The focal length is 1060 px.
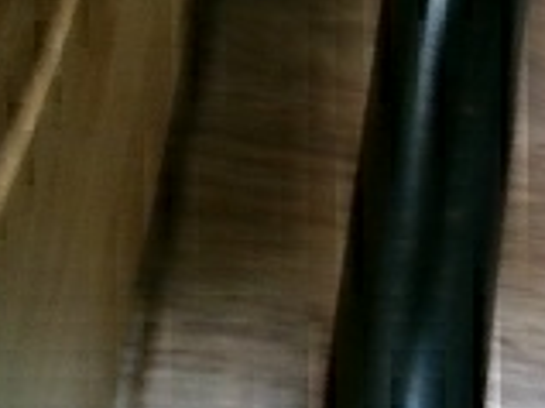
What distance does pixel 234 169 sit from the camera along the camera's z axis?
0.217 meters

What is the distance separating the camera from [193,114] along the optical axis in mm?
220

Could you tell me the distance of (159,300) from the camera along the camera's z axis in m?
0.211

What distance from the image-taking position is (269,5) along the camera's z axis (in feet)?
0.736

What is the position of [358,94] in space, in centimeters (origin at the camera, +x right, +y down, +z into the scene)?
(1.8, -2.3, 21.9)

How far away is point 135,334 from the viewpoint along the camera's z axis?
0.209 metres

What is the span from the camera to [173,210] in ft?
0.707

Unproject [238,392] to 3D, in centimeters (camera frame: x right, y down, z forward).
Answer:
(-0.6, 3.6, 20.7)

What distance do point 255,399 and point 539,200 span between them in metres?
0.069

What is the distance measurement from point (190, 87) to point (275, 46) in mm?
20

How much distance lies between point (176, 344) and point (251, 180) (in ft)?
0.117

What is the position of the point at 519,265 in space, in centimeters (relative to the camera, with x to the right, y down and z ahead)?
(4.9, 1.3, 20.8)

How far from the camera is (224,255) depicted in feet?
0.699

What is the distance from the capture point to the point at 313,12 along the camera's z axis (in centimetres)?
22.3

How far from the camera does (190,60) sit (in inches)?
8.77
